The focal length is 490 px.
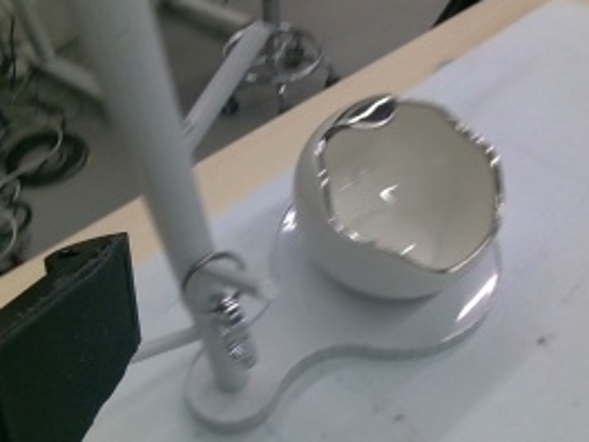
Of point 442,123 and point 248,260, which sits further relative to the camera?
point 248,260

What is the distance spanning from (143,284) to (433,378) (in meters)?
0.213

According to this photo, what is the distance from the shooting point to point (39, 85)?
165.8 cm

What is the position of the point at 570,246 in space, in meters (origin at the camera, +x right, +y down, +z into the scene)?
(0.217, 0.020, 0.370)

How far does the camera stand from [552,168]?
429 mm

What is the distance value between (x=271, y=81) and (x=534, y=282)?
4.475 feet

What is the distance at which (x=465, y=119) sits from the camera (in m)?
0.474

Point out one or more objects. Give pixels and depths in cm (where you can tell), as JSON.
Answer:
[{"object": "small metal ring", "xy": [224, 289]}, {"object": "post", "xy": [157, 150], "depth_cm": 15.3}]

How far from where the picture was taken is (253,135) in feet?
1.613

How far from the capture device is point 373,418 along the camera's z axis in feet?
0.948

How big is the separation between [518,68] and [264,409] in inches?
18.28

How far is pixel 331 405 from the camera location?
11.61 inches

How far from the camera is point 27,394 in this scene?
0.206ft

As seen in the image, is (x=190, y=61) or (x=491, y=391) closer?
(x=491, y=391)

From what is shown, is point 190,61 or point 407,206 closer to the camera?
point 407,206

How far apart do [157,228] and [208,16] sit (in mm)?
1844

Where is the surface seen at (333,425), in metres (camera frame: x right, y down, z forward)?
(0.024, 0.122, 0.287)

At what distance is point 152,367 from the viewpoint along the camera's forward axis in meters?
0.316
